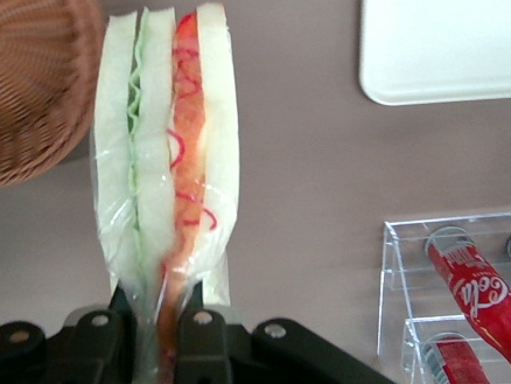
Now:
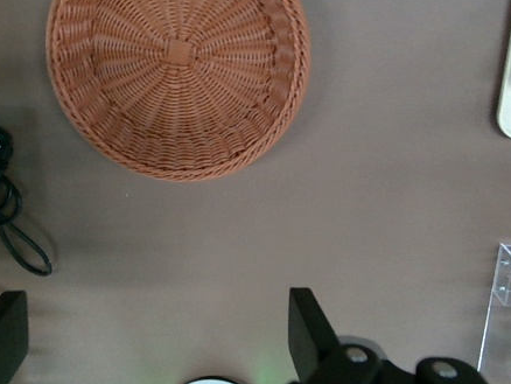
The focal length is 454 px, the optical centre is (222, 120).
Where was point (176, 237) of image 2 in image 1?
[18, 245]
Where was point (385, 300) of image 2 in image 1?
[267, 292]
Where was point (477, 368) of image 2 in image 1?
[376, 351]
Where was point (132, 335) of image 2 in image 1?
out of view
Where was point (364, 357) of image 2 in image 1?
on the gripper
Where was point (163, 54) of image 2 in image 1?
out of view
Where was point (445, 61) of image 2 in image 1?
[290, 15]
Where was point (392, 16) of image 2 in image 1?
out of view
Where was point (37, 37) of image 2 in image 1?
out of view
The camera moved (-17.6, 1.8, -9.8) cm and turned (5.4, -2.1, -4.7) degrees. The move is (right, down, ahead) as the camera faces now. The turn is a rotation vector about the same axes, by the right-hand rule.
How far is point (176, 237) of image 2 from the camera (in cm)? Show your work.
In image 1: (18, 245)
Lens distortion: small
Corrected for the turn = (18, 245) rotated by (-5.4, 2.1, 4.7) degrees = (21, 273)
Parallax in x = 21 - 176 = -155 px
Pixels from centre = 21 - 222 = -201 px
Depth = (focal length × move right - pixels from centre × move ahead) / parallax = (454 × (-17.6) - (-201) × (-9.8)) / (-155) = (-7990.4 - 1969.8) / (-155) = -9960.2 / (-155) = 64.3 cm
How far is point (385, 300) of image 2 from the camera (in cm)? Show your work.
In image 1: (267, 292)
Lens distortion: small
Corrected for the turn = (267, 292) rotated by (-5.4, 2.1, 4.7) degrees = (269, 348)
Parallax in x = 269 - 385 = -116 px
Pixels from centre = 269 - 222 = 47 px
Depth = (focal length × move right - pixels from centre × move ahead) / parallax = (454 × (-17.6) - 47 × (-9.8)) / (-116) = (-7990.4 - (-460.6)) / (-116) = -7529.8 / (-116) = 64.9 cm
